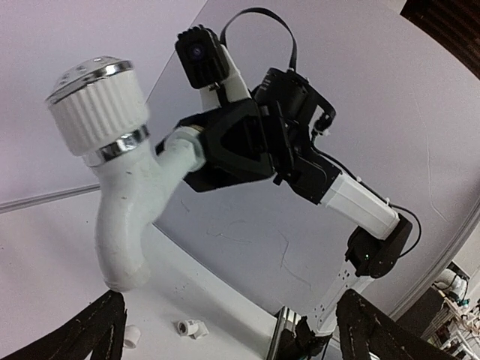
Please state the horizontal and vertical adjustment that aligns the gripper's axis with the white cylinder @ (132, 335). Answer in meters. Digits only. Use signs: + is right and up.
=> -0.180, -0.326
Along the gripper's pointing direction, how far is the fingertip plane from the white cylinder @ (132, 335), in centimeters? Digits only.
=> 14.6
